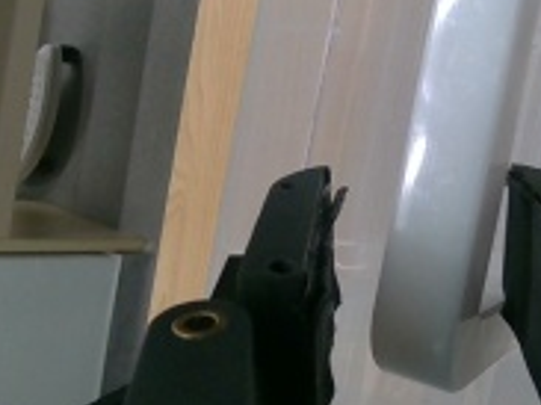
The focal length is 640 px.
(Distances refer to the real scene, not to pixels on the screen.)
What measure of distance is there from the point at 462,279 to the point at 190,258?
414 mm

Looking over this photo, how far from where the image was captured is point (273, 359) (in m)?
0.081

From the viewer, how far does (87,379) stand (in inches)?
61.71

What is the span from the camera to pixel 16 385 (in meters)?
1.460

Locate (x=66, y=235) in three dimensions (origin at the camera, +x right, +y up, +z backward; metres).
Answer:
(-0.464, -0.074, -1.561)

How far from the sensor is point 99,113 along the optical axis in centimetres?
183.3

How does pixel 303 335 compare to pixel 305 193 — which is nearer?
pixel 303 335

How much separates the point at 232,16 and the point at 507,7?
1.356 feet

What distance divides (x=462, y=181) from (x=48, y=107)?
1920 millimetres

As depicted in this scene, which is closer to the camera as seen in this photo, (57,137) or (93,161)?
(93,161)

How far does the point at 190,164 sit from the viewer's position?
505 mm

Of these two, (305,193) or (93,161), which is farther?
(93,161)

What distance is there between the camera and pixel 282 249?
0.280ft

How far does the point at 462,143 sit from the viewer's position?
9.2cm

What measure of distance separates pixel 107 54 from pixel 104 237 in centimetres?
54.0

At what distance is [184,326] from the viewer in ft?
0.245

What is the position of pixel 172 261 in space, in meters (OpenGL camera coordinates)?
(-0.073, -0.045, -0.515)

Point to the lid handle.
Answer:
(436, 273)
